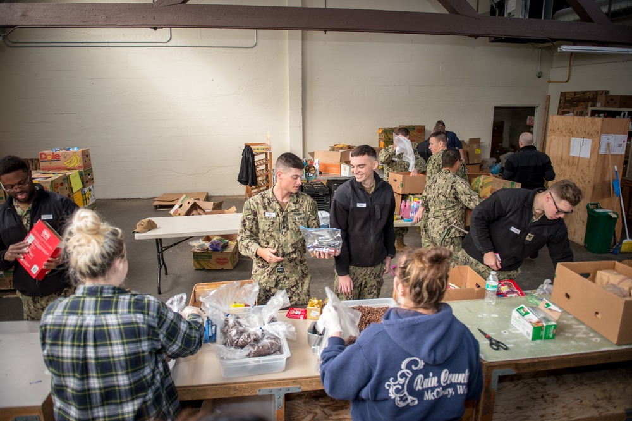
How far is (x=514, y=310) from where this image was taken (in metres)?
2.24

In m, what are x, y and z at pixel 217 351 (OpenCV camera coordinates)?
(-0.46, 0.65, 1.86)

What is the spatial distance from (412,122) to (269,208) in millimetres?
6976

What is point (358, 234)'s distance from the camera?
2918 mm

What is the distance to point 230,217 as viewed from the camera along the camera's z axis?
4910mm

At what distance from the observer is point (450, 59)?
29.1 ft

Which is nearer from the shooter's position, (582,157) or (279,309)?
(279,309)

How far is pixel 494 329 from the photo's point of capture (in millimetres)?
2176

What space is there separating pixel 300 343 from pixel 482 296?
1223 mm

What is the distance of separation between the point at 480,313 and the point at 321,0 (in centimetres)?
759

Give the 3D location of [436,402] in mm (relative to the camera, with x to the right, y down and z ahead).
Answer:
(410, 653, 1367)

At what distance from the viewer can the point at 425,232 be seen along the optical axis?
4.48 meters

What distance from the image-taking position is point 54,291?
8.44ft

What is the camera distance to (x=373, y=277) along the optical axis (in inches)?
121

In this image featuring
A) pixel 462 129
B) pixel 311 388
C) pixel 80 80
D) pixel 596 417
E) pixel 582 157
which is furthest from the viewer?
pixel 462 129

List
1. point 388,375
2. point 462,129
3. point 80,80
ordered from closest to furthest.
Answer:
point 388,375, point 80,80, point 462,129

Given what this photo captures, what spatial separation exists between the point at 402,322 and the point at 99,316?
1011mm

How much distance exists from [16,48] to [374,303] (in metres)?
8.69

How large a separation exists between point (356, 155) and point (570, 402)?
1.94 metres

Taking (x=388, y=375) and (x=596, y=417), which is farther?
(x=596, y=417)

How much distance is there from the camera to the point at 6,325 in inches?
87.3

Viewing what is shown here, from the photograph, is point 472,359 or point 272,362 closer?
point 472,359

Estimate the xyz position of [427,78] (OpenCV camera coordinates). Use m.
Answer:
(2.47, -2.91, 8.88)
